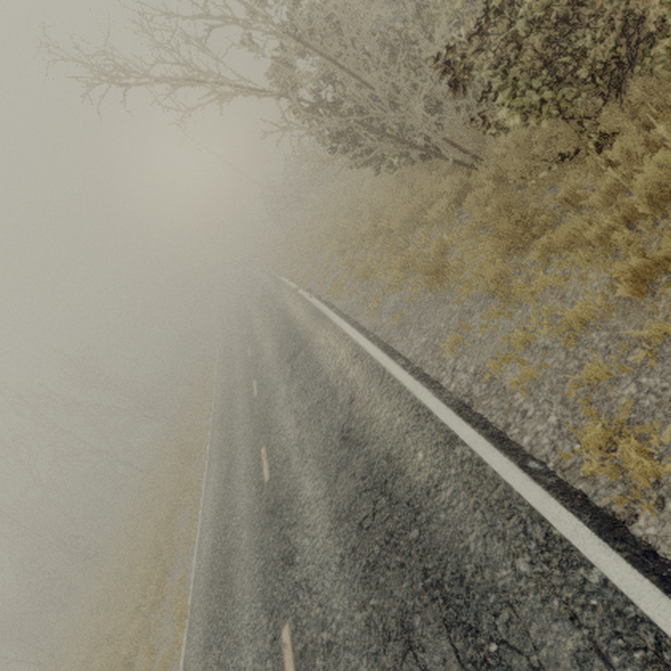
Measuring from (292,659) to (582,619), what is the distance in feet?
13.4

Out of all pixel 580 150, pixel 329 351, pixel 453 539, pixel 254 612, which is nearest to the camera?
pixel 453 539

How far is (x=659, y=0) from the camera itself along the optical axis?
5703mm

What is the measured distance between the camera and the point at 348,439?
28.7ft

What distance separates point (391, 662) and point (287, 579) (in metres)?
3.04

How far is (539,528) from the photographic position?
463 centimetres

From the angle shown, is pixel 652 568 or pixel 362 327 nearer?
pixel 652 568

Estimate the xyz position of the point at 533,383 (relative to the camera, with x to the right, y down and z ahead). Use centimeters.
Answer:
(210, 49, 591)

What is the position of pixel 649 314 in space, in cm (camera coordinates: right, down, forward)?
(282, -22, 503)

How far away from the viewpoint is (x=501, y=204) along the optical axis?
24.9 feet

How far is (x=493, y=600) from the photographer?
15.1ft

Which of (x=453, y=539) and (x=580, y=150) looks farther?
(x=580, y=150)

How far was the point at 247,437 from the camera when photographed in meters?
14.8

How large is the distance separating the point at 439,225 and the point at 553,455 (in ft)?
22.6

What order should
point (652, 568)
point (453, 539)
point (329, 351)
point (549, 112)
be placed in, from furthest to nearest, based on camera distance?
point (329, 351) → point (549, 112) → point (453, 539) → point (652, 568)

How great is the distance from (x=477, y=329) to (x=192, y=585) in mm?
9560

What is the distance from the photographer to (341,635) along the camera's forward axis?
19.8ft

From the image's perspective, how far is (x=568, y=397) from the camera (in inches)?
211

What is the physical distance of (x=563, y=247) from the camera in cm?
665

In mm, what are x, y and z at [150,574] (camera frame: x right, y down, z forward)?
(-6106, 7743, 16673)

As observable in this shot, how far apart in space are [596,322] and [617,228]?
1191 mm

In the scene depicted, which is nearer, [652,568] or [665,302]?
[652,568]
